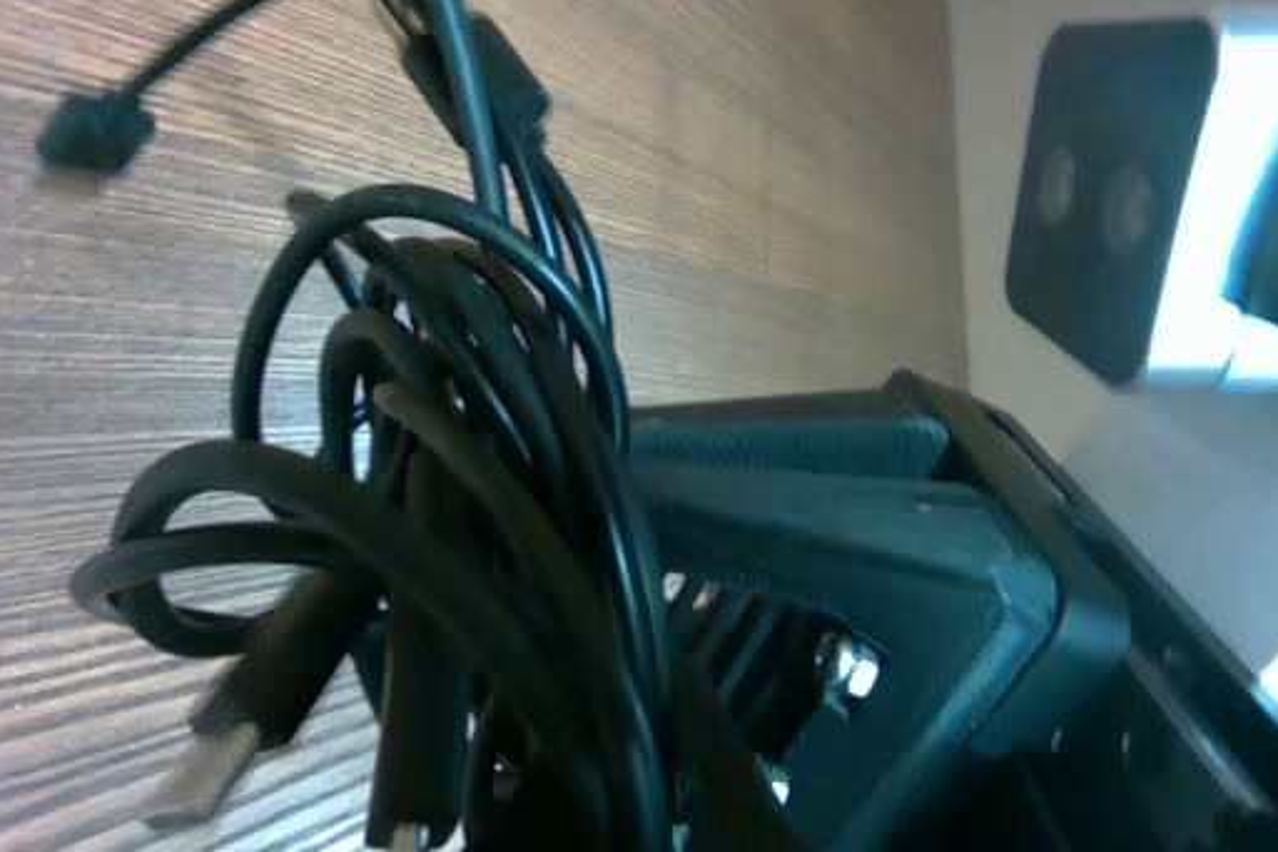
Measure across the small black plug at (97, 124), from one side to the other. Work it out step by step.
Actual span ~ 1.9 cm
Opposite edges: (90, 170), (102, 96)
Apparent span = sqrt((102 - 90)**2 + (170 - 96)**2) = 75 px
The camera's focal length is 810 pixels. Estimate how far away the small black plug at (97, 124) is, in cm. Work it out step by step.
Depth = focal length * actual span / apparent span = 810 * 1.9 / 75 = 20.5 cm
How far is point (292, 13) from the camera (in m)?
0.244
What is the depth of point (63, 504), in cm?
19.0
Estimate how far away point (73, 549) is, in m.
0.192
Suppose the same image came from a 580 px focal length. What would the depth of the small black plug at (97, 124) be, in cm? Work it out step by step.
Depth = focal length * actual span / apparent span = 580 * 1.9 / 75 = 14.7 cm
